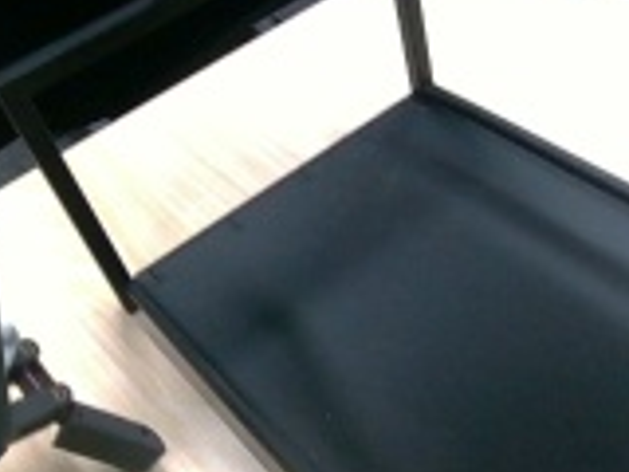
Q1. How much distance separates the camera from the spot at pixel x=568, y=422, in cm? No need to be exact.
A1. 33 cm

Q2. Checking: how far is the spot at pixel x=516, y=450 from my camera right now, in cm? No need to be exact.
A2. 33 cm

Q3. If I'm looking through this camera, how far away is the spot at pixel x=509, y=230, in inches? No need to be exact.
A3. 16 in

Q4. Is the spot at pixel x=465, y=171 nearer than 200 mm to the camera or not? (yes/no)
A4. No

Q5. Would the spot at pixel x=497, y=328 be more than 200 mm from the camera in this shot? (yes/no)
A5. Yes

